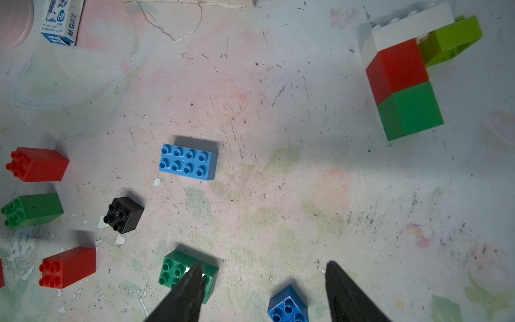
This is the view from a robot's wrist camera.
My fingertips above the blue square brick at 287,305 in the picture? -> yes
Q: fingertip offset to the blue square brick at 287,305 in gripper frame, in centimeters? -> right: 2.8, down: 11.9, forward: 4.8
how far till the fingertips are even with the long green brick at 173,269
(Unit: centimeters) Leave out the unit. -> 7.8
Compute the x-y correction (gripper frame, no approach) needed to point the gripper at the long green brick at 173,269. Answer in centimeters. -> left: 10.3, down: 10.9
